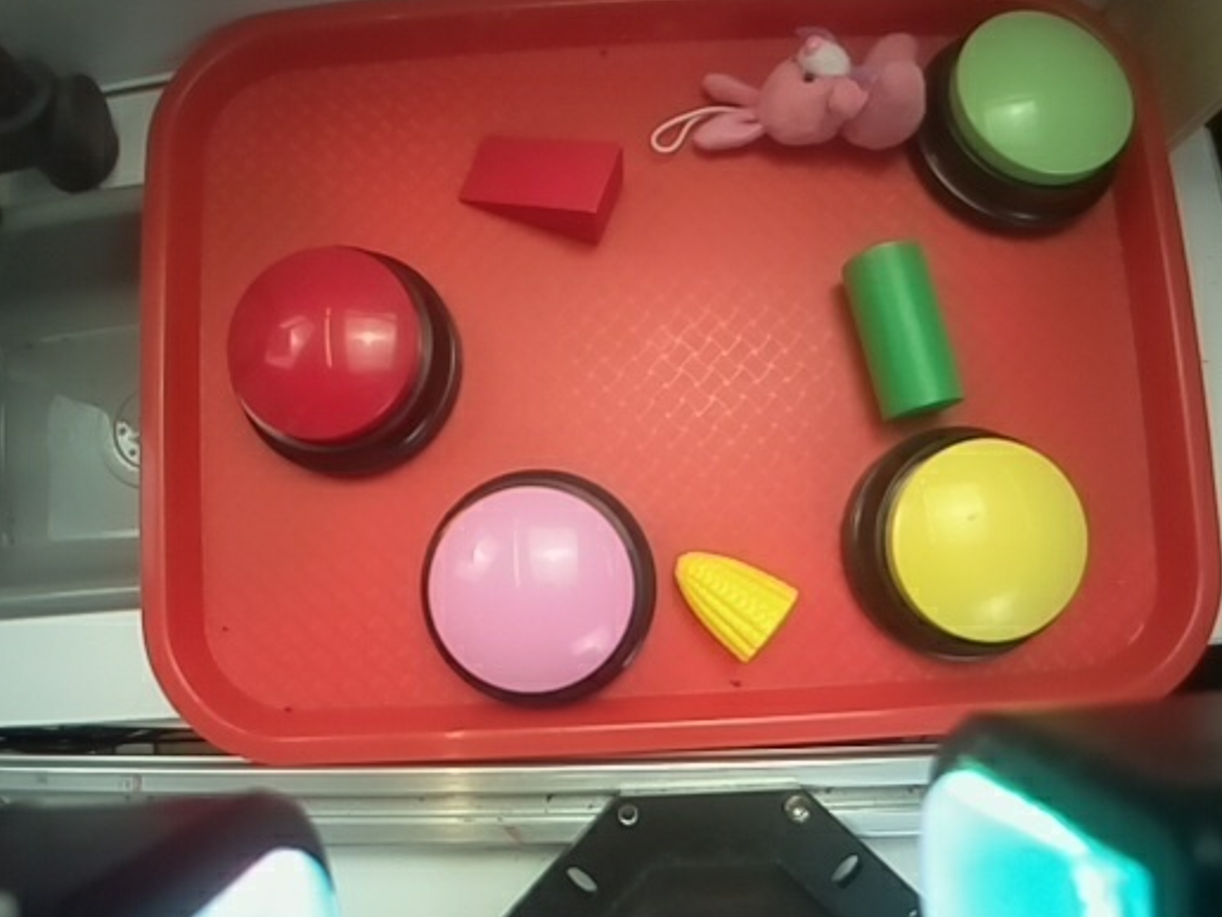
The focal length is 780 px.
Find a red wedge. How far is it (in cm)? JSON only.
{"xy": [543, 181], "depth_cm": 29.5}
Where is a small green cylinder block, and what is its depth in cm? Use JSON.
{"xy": [898, 330], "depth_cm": 27.6}
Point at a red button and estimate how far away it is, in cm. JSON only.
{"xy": [337, 354], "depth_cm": 27.1}
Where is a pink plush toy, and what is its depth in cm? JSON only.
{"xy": [815, 98], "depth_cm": 28.2}
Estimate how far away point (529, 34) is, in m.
0.31
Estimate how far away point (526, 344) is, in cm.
30.4
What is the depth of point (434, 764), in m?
0.29
